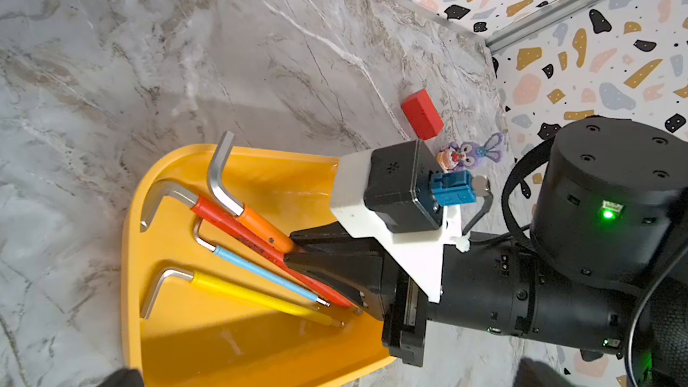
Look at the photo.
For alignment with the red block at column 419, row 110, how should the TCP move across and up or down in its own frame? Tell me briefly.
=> Move 11.7 cm to the right and 8.0 cm down.
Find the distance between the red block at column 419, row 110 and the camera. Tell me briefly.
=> I'd say 50.8 cm.
